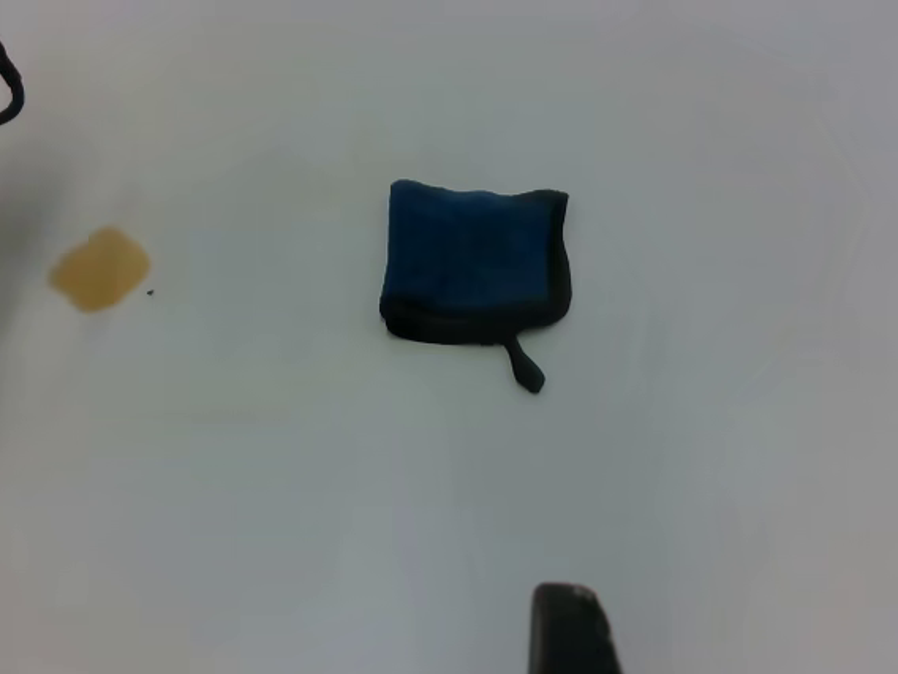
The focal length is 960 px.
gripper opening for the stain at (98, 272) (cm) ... 5.6
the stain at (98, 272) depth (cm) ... 60.4
